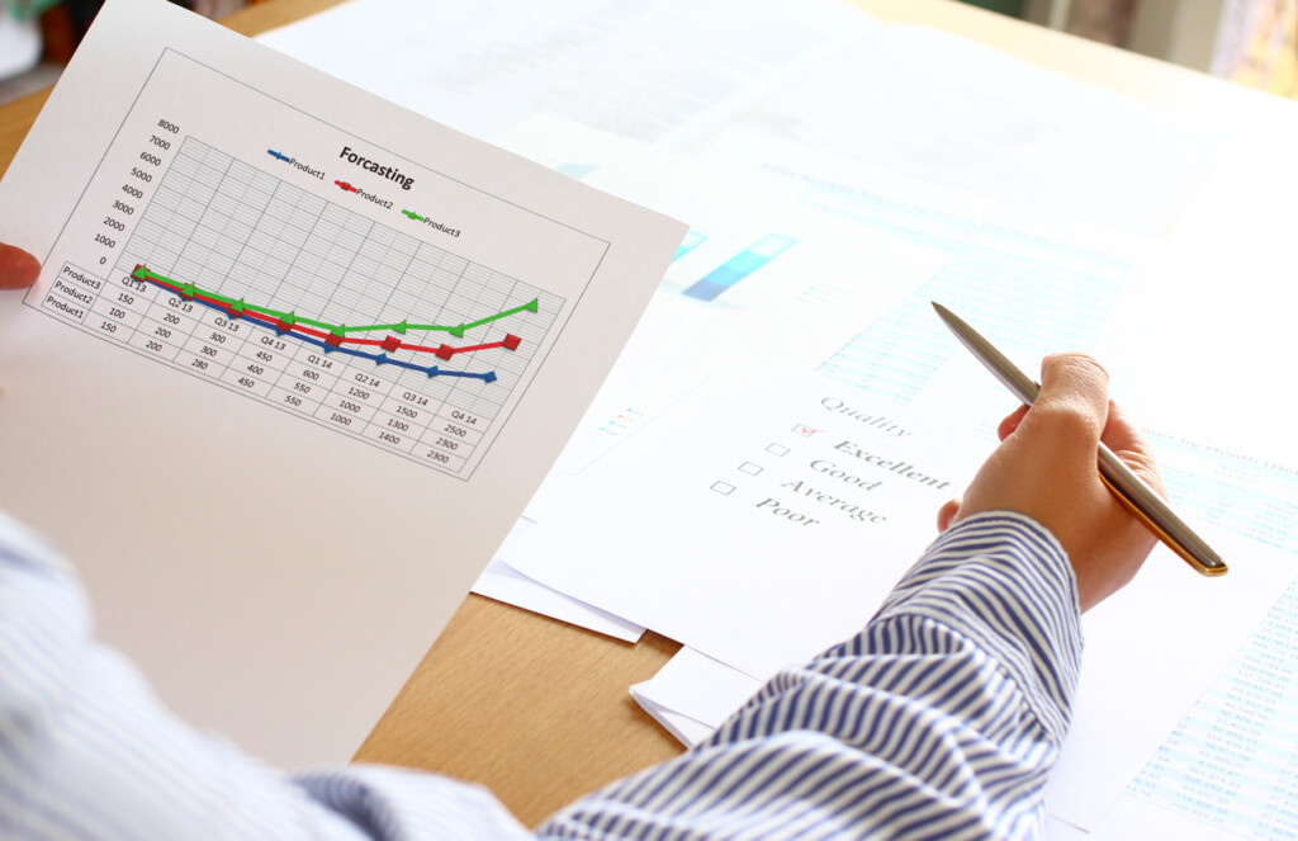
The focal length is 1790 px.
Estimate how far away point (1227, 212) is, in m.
0.842
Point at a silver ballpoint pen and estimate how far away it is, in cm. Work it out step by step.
Location: (1109, 461)
Edge pixels: (932, 302), (1221, 575)
Size in pixels = sqrt((1221 - 932)^2 + (575 - 302)^2) = 398 px
True size ≈ 12.5 cm
Distance = focal length * true size / size in pixels = 1790 * 12.5 / 398 = 56.2 cm
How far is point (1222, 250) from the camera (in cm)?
80.8
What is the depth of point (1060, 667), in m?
0.531
